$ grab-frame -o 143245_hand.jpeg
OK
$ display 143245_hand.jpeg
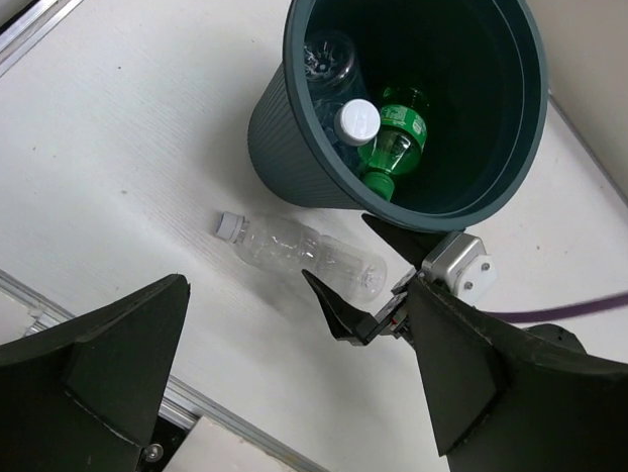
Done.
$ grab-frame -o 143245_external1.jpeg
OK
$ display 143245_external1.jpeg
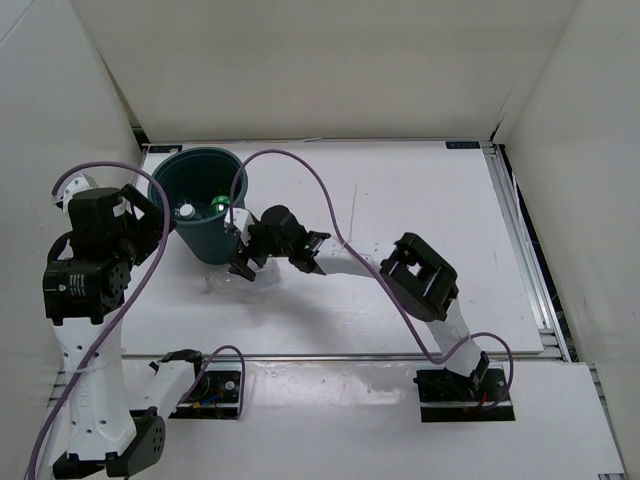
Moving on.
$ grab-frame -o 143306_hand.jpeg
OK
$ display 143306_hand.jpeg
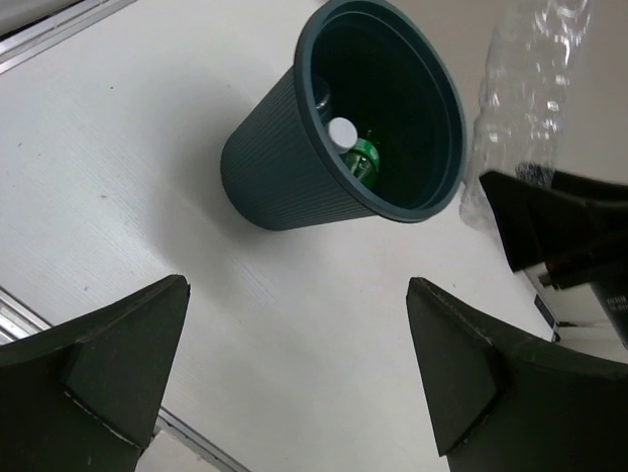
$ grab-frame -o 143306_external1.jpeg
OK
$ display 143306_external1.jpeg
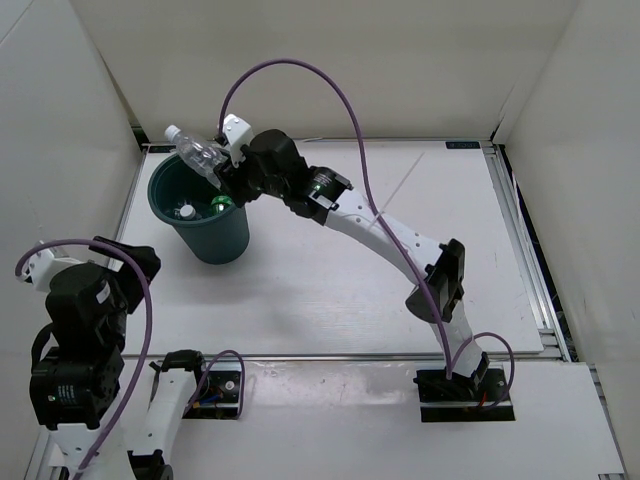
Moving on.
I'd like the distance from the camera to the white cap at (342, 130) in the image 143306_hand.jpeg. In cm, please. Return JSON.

{"result_cm": 36.6}

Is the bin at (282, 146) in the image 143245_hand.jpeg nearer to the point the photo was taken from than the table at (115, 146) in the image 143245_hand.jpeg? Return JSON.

{"result": true}

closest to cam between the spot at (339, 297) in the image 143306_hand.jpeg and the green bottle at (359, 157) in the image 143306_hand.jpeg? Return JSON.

{"result": "green bottle at (359, 157) in the image 143306_hand.jpeg"}

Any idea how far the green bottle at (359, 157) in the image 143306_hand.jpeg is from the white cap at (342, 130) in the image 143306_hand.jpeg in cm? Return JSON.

{"result_cm": 8.7}

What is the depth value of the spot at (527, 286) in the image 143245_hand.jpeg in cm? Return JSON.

{"result_cm": 67.0}

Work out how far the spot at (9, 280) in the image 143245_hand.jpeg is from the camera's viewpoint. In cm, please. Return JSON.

{"result_cm": 38.9}

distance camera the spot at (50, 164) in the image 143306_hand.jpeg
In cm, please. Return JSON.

{"result_cm": 42.2}

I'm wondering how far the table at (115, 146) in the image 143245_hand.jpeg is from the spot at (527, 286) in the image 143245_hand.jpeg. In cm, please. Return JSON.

{"result_cm": 65.3}

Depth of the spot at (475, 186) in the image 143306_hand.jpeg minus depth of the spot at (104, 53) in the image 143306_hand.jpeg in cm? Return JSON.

{"result_cm": -16.4}

